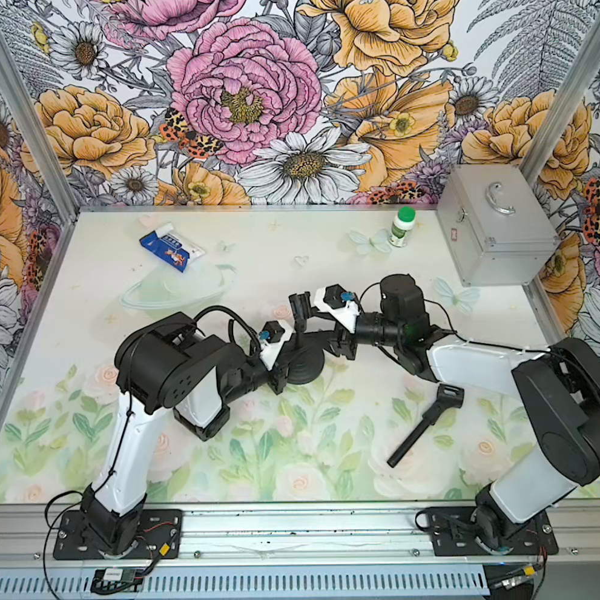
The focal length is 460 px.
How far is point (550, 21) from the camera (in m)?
0.902
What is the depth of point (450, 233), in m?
1.135
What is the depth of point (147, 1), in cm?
87.3
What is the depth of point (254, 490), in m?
0.803
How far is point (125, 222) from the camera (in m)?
1.223
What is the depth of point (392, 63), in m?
0.965
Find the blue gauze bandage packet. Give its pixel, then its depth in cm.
(178, 252), 109.7 cm
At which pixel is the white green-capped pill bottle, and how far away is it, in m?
(404, 221), 1.096 m
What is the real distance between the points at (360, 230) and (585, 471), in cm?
78.6
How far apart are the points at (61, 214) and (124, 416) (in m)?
0.812
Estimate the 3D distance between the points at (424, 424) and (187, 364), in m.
0.517
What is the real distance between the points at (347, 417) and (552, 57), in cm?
85.1
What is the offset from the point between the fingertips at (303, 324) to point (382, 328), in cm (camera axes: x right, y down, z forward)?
13.0, -0.6, -8.0
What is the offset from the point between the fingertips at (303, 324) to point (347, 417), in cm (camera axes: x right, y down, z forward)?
8.5, 18.3, 2.2
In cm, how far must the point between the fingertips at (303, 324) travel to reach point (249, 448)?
24.8
